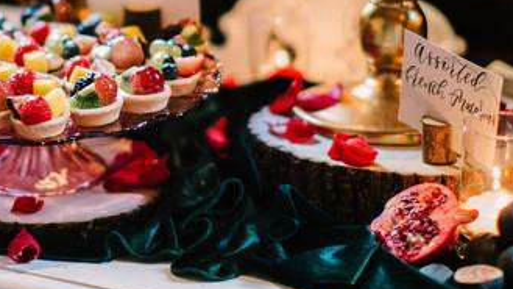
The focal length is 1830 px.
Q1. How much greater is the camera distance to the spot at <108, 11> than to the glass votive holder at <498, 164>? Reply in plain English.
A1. 0.28 m farther.

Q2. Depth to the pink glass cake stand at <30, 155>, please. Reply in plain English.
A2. It's roughly 1.62 m from the lens.

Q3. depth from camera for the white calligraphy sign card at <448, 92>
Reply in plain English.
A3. Roughly 1.48 m from the viewpoint.

